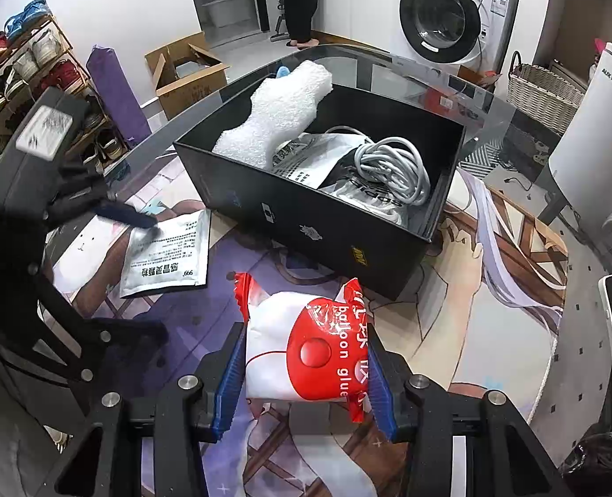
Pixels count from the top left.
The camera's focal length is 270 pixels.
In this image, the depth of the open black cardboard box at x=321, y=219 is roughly 14.5 cm.
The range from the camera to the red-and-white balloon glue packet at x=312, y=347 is 9.6 cm.
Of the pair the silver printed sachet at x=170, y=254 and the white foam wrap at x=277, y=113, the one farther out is the silver printed sachet.
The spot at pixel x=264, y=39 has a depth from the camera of 179.1 cm.
